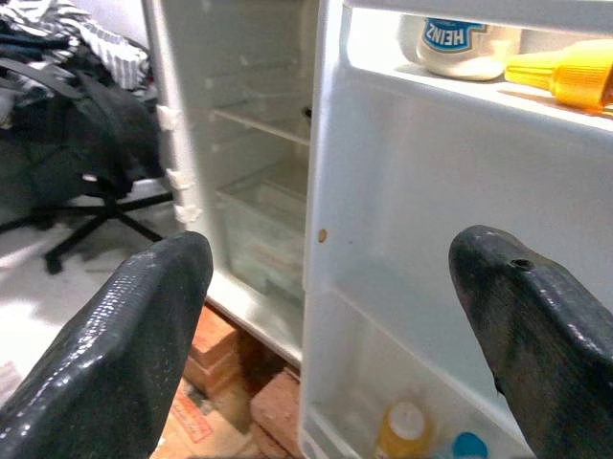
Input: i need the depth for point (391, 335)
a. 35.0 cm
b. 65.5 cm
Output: a
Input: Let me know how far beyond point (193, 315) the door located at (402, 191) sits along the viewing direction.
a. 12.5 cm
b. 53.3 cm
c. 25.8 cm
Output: c
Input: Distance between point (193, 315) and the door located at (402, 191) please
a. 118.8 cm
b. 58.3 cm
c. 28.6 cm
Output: c
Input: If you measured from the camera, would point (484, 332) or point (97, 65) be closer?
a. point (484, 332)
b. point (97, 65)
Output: a
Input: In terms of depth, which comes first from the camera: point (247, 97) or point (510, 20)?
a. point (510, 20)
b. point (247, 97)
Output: a
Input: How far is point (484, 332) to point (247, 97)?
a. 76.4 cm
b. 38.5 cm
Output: a
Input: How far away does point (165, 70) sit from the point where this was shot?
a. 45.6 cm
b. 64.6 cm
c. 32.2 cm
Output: b
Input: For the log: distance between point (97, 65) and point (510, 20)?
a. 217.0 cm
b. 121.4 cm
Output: b
